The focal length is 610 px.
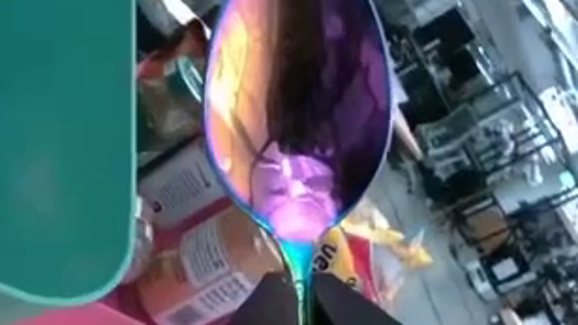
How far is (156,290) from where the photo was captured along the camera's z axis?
0.376m

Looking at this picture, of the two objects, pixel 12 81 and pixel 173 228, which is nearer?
pixel 12 81

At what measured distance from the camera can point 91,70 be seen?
31.1cm

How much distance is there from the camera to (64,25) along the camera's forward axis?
1.145 ft

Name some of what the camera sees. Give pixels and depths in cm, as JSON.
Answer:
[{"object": "shiny purple bowl", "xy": [297, 68], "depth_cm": 11.7}]

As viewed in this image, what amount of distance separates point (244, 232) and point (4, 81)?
17.1cm

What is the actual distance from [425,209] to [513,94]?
1.114m

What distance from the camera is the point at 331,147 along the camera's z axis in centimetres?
11.4

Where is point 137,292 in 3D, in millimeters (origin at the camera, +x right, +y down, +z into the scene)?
(-98, 84, 382)

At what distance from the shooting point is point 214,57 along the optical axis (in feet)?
0.370

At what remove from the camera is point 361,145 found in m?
0.115

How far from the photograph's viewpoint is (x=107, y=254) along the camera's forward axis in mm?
217

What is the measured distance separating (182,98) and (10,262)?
0.551 feet

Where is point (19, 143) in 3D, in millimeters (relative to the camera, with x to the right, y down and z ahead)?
(-141, -10, 305)

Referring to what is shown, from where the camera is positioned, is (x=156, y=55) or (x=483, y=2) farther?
(x=483, y=2)

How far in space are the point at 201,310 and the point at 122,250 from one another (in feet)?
0.566

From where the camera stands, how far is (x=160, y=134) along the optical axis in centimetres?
39.3

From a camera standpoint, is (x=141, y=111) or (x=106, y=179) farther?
(x=141, y=111)
